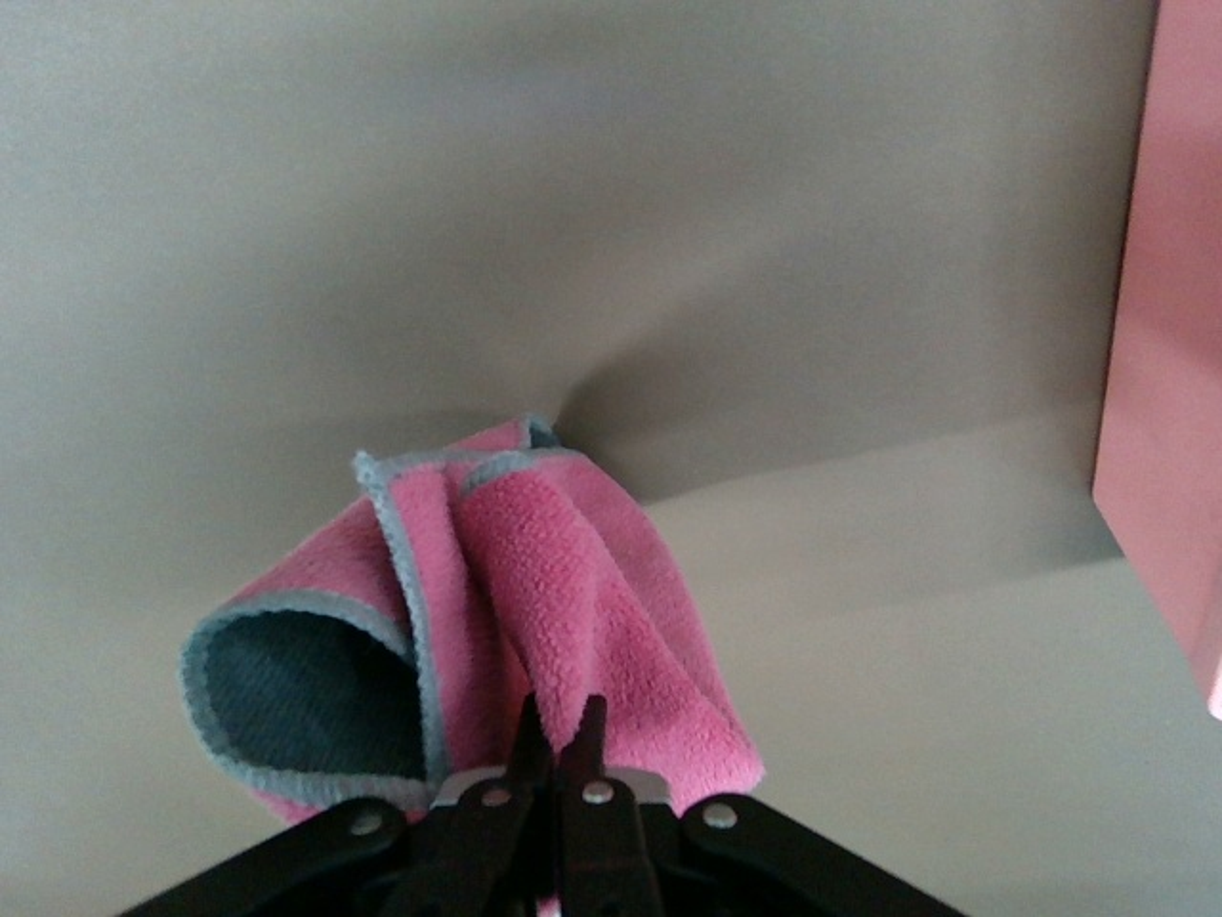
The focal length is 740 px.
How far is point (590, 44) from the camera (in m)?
0.218
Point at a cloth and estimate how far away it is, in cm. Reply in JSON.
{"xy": [493, 572], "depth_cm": 15.6}
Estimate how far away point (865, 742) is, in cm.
43.7
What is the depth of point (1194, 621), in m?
0.243
